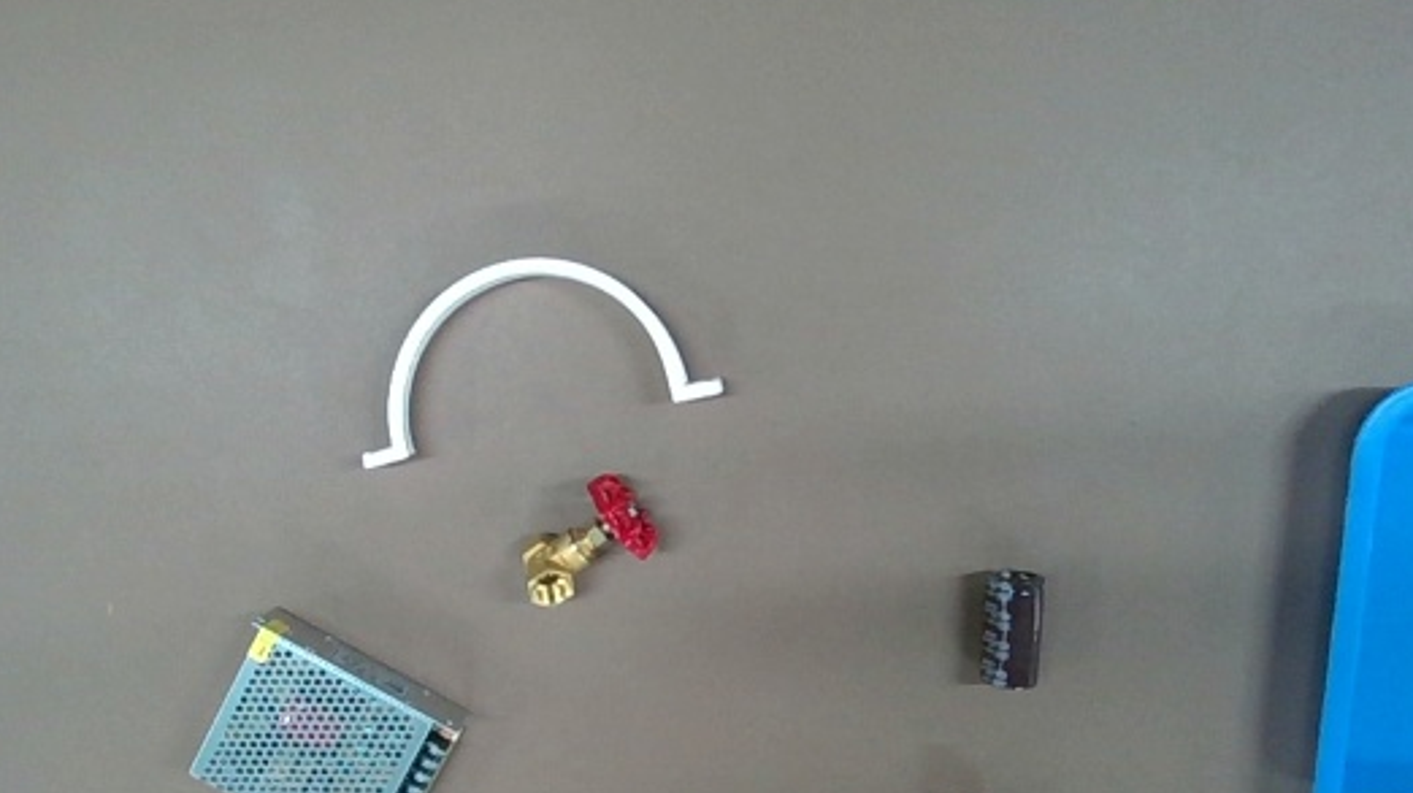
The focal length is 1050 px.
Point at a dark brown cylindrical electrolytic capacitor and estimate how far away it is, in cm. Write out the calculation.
Pixel: (1011, 591)
Edges: (1008, 689), (1015, 573)
Apparent size = sqrt((1015 - 1008)^2 + (689 - 573)^2) = 116 px
True size ≈ 6.4 cm
Distance = focal length * true size / apparent size = 1050 * 6.4 / 116 = 57.9 cm
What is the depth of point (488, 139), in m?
0.567
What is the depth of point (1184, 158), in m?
0.551
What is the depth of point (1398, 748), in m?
0.591
